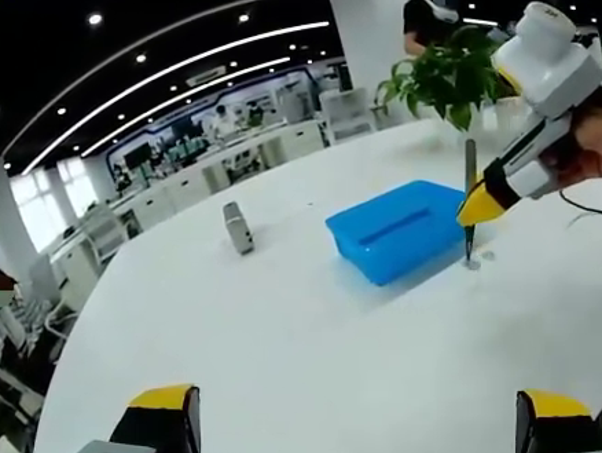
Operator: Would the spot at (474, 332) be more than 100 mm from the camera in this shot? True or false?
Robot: True.
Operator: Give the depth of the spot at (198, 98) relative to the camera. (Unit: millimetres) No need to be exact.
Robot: 4914
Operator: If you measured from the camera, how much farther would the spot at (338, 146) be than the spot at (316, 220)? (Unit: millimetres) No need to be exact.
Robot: 581
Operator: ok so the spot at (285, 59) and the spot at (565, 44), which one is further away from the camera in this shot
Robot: spot at (285, 59)
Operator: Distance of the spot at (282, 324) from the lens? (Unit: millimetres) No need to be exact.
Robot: 313
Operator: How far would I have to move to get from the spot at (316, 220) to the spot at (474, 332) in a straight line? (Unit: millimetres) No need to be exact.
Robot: 361
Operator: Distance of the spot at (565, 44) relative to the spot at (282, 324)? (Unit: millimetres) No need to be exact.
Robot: 365
